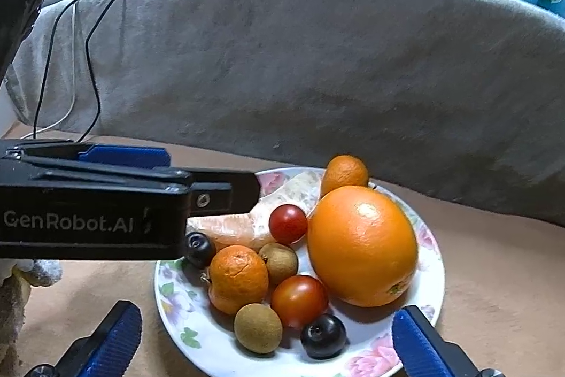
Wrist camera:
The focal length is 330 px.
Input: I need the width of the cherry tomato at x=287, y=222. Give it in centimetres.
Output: 2.4 centimetres.
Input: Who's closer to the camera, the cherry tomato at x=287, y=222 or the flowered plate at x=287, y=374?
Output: The flowered plate.
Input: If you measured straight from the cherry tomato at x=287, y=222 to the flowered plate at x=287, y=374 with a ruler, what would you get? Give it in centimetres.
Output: 9.0 centimetres.
